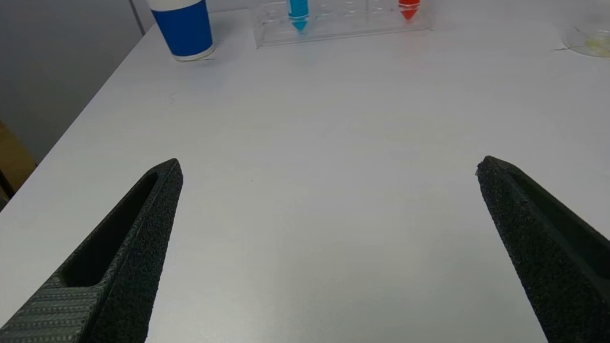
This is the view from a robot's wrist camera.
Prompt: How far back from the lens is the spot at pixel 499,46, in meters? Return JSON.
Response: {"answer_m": 0.440}

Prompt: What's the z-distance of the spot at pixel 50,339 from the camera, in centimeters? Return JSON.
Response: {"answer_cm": 6.2}

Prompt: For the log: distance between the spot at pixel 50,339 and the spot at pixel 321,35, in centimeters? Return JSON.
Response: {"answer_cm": 50.8}

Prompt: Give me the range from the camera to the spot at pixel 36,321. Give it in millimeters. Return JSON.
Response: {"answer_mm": 66}

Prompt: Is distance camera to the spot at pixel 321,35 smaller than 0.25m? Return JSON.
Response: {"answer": false}

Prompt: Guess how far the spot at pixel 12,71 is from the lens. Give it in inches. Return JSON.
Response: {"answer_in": 32.0}

